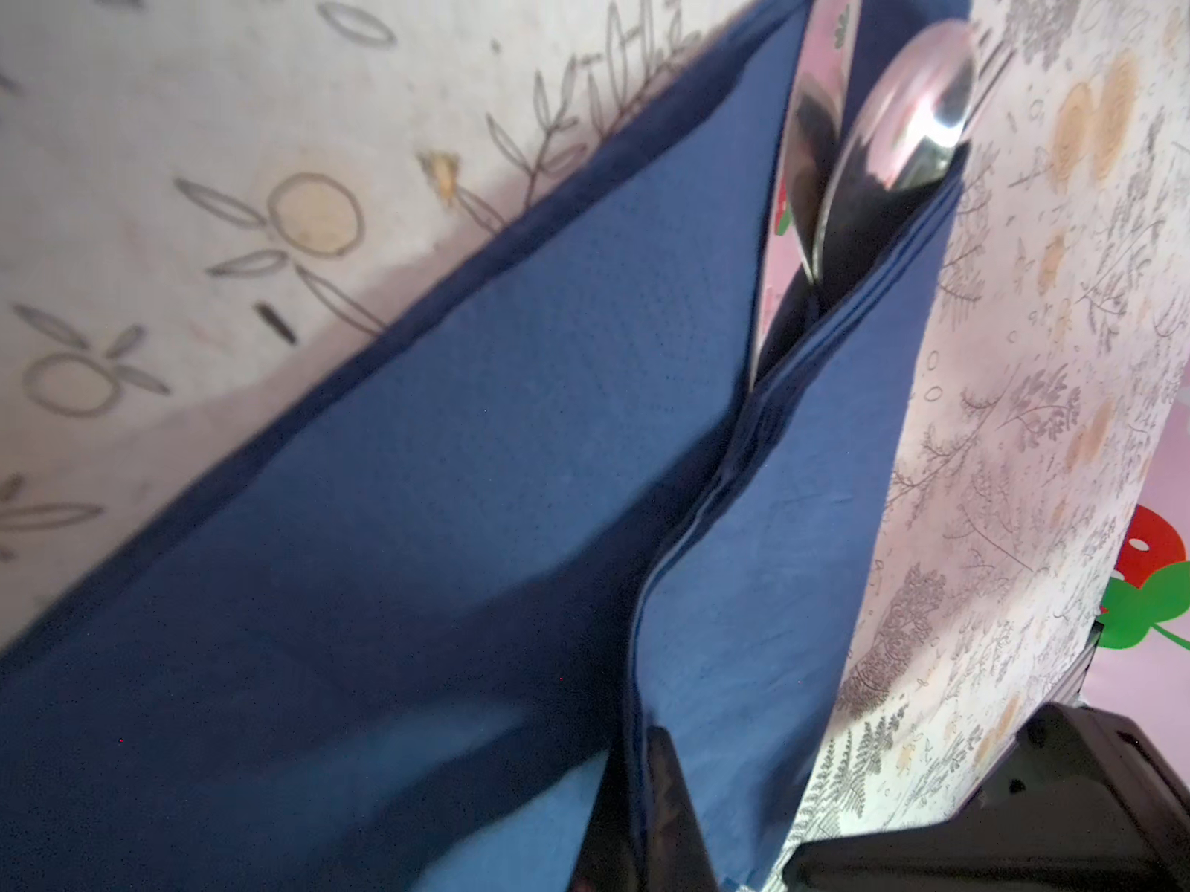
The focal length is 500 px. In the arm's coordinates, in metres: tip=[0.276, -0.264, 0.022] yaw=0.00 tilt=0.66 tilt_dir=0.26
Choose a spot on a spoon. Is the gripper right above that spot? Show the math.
Spoon: pixel (904, 137)
Spot straight below the gripper: (600, 712)
Error right in the image ≈ 0.059 m
Error up in the image ≈ 0.104 m
Image right, in the arm's axes = (cos(yaw), sin(yaw)) = (cos(0.00), sin(0.00)) = (1.000, 0.000)
Image up, in the arm's axes = (-sin(yaw), cos(yaw)) = (0.000, 1.000)
Move = error right × image right + error up × image up = 0.059 × (1.000, 0.000) + 0.104 × (0.000, 1.000) = (0.059, 0.104) m
Goal = tip + move = (0.276, -0.264) + (0.059, 0.104) = (0.335, -0.160) m
Distance to move = √(0.059² + 0.104²) = 0.120 m
Lined up (within 0.02 m)? 0.120 ≥ 0.02, so no
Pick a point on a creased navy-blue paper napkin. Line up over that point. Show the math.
Creased navy-blue paper napkin: pixel (319, 695)
Spot straight below the gripper: (600, 712)
Error right in the image ≈ -0.046 m
Error up in the image ≈ 0.031 m
Image right, in the arm's axes = (cos(yaw), sin(yaw)) = (cos(0.00), sin(0.00)) = (1.000, 0.000)
Image up, in the arm's axes = (-sin(yaw), cos(yaw)) = (0.000, 1.000)
Move = error right × image right + error up × image up = -0.046 × (1.000, 0.000) + 0.031 × (0.000, 1.000) = (-0.046, 0.031) m
Goal = tip + move = (0.276, -0.264) + (-0.046, 0.031) = (0.230, -0.233) m
Distance to move = √((-0.046)² + 0.031²) = 0.055 m
Lined up before moving (within 0.02 m)? 0.055 ≥ 0.02, so no
